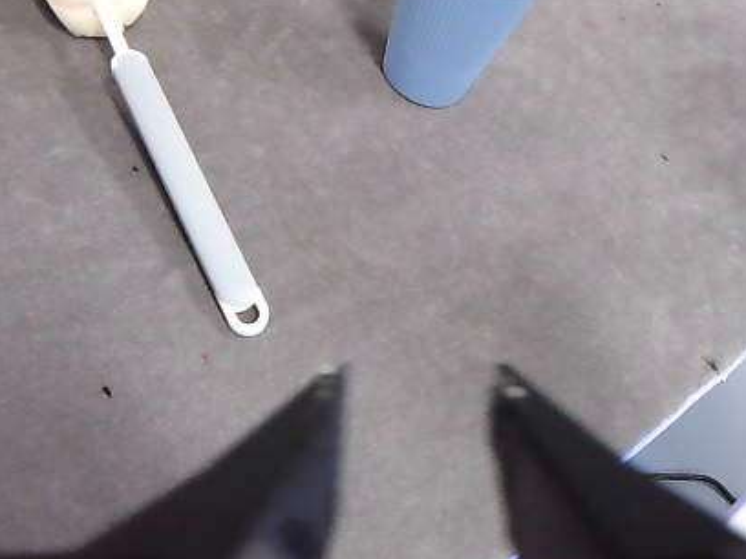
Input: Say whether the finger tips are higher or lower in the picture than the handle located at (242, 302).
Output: Lower.
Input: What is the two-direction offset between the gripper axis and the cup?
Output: 2.0 cm to the right, 2.2 cm up.
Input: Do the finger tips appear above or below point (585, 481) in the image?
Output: Above.
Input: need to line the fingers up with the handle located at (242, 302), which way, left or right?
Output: Left.
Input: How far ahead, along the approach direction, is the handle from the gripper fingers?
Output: Roughly 23.1 cm.
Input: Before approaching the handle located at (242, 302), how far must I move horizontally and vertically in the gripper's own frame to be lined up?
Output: 8.2 cm to the left, 9.5 cm down.
